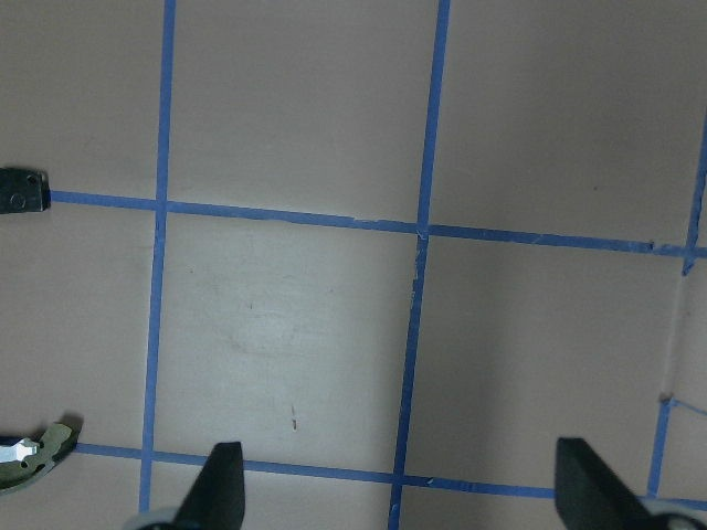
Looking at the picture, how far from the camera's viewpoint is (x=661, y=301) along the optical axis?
0.464 meters

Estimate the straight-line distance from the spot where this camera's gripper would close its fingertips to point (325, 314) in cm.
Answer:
31.5

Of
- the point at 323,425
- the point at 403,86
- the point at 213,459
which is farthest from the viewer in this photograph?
the point at 323,425

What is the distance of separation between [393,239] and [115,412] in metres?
0.311

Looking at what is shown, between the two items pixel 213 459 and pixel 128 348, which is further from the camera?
pixel 128 348

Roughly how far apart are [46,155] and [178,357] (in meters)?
0.219

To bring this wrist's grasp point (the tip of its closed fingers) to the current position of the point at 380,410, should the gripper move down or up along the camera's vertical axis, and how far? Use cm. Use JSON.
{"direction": "down", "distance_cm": 7.9}

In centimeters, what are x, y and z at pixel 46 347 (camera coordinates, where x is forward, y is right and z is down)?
(48.1, -29.4, 7.9)

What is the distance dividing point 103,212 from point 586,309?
45.0 cm

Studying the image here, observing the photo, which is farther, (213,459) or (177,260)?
(177,260)

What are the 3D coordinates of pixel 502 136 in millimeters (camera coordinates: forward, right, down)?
(453, 127, -113)

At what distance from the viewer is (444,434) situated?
0.481 m

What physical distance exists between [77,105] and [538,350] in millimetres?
474

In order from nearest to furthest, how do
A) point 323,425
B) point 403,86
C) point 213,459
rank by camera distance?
point 213,459 → point 403,86 → point 323,425

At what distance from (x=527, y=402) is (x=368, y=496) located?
17.5 centimetres

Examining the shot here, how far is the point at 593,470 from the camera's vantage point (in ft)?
0.409

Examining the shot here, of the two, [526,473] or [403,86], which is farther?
[526,473]

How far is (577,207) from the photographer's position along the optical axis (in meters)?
0.458

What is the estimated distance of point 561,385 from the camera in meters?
0.474

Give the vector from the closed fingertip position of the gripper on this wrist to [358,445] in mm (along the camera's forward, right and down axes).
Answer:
(323, -12, 113)

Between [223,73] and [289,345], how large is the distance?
25.2cm

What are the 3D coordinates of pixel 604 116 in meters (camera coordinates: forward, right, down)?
(0.449, 0.217, -0.130)

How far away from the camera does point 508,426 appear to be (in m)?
0.479

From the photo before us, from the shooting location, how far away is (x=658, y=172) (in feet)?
1.487

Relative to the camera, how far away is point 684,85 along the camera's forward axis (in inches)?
17.53

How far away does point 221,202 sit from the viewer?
46.4 cm

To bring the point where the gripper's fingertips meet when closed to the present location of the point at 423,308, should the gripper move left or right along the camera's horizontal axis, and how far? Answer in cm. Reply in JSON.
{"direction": "right", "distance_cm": 4.8}
